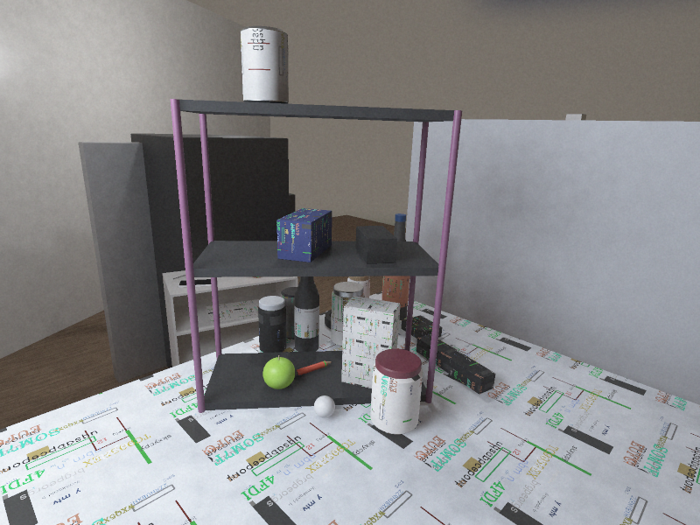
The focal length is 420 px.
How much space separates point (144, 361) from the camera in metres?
2.505

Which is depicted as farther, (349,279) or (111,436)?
(349,279)

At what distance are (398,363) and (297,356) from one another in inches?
12.29

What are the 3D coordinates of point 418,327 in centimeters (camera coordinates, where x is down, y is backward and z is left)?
(17.2, -111.7, -18.1)

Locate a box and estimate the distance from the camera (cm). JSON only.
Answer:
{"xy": [420, 326], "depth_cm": 112.2}

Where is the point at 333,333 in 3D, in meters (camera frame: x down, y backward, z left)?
(0.179, -1.060, 0.041)

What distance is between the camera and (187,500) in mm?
615

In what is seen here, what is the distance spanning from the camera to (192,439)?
0.732m

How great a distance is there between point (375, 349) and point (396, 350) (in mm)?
59

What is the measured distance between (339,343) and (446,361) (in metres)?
0.263

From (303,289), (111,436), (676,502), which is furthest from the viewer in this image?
(303,289)

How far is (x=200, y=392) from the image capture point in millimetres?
789

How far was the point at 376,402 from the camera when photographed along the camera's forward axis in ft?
2.485

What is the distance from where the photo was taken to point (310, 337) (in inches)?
39.92

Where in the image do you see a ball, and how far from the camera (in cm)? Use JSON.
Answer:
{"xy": [324, 406], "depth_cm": 78.0}

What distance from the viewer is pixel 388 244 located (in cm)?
77.4

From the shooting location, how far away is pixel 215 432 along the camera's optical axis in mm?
751

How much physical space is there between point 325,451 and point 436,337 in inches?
11.27

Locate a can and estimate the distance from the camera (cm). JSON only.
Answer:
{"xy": [264, 65], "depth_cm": 65.5}

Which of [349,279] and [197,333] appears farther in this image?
[349,279]

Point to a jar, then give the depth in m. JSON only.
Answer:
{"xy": [396, 391], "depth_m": 0.728}
